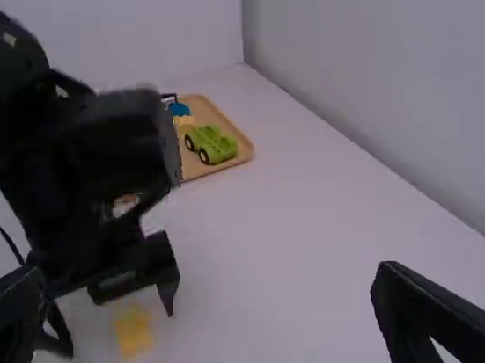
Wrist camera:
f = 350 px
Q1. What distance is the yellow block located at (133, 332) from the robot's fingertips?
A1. approximately 12.5 inches

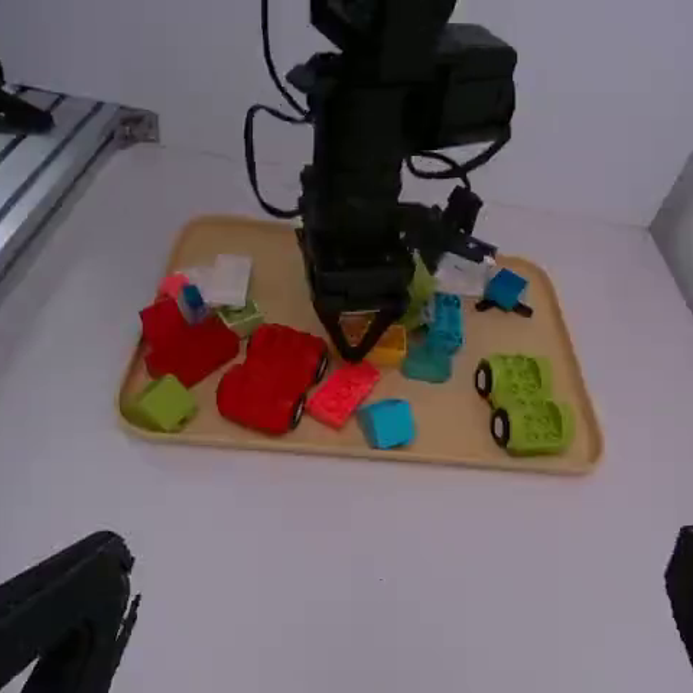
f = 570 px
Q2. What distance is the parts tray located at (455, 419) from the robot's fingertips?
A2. approximately 14.5 inches

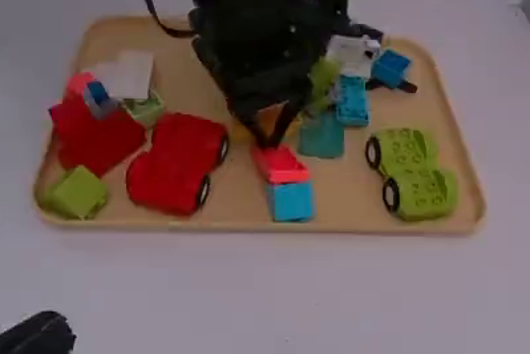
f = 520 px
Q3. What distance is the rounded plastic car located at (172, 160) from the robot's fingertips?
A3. approximately 13.7 inches

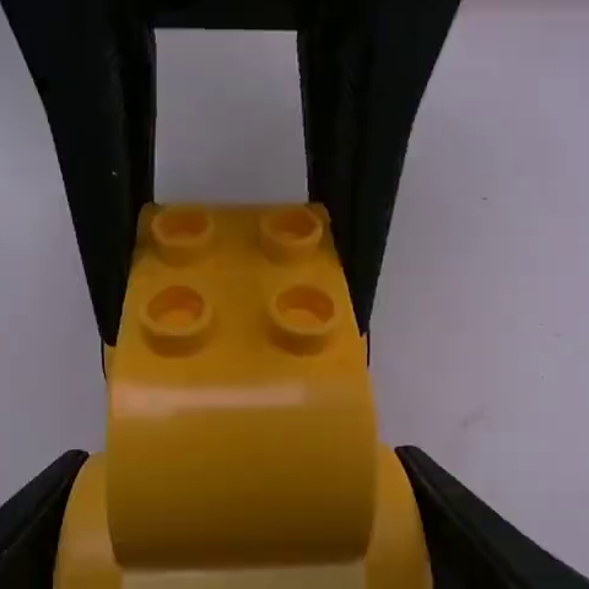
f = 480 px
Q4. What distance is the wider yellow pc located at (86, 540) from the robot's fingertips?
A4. approximately 1.5 inches

